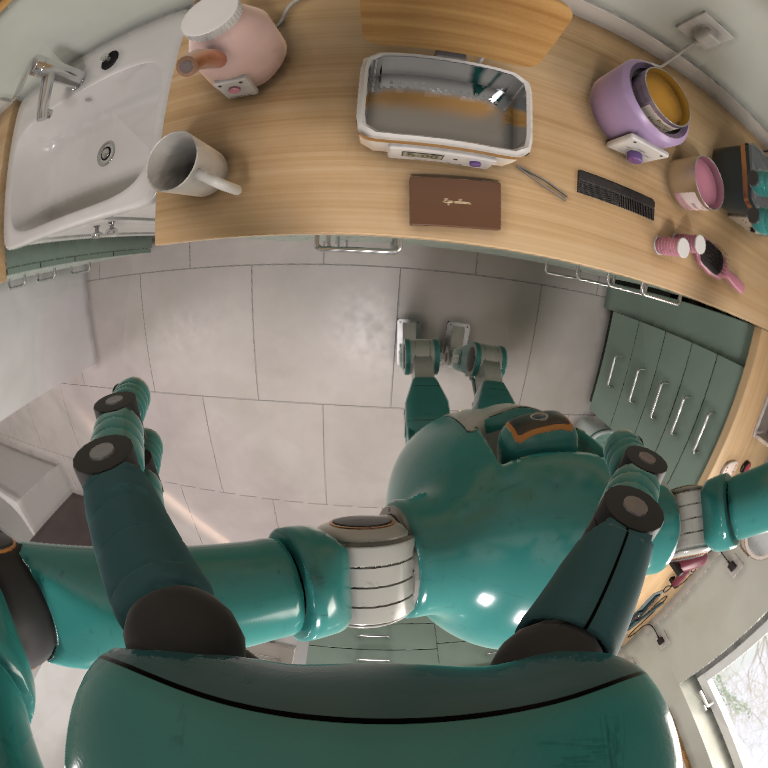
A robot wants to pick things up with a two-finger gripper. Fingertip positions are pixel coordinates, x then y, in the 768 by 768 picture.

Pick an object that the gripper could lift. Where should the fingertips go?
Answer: [[670, 231], [671, 261]]

